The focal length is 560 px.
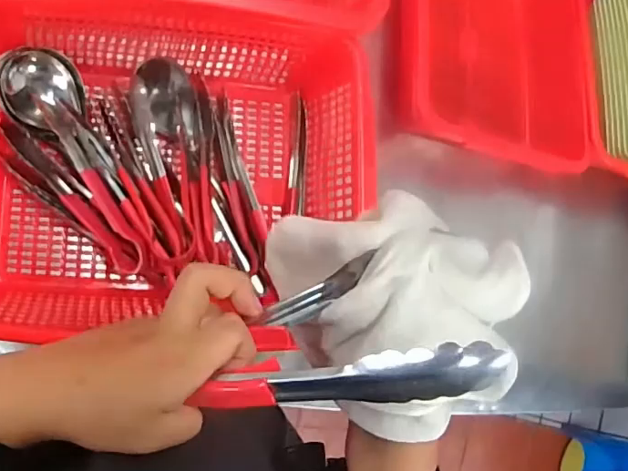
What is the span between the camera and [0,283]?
0.523 metres

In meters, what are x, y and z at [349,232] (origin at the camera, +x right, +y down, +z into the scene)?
(0.023, -0.002, 0.365)

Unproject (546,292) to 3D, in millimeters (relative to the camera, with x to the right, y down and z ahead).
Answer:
(385, 99, 864)

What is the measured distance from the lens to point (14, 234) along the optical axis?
1.806 feet

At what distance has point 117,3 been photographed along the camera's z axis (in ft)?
1.652

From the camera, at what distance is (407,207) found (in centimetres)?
36.1

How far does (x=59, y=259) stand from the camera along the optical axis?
1.864 ft

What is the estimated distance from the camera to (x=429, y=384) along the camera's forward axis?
0.262 m

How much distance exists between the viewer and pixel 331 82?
620 mm

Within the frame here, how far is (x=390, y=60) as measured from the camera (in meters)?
0.760

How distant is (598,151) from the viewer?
743 millimetres

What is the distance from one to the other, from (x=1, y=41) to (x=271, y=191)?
0.376m

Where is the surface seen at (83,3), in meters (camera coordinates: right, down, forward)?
(-0.223, -0.230, 0.485)
